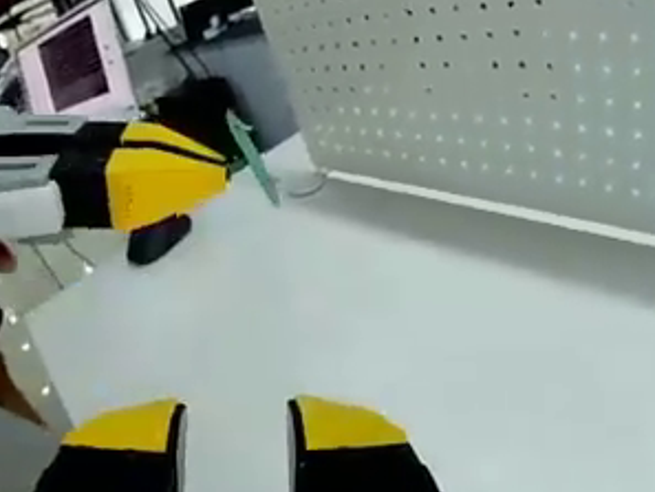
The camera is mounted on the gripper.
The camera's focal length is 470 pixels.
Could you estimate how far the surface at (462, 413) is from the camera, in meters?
0.295 m
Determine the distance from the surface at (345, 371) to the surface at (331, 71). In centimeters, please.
32.6 cm
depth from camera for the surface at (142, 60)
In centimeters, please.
448.9 cm
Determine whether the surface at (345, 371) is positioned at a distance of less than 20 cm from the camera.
no
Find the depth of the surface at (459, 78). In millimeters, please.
395 mm
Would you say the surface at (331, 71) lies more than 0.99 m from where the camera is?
no
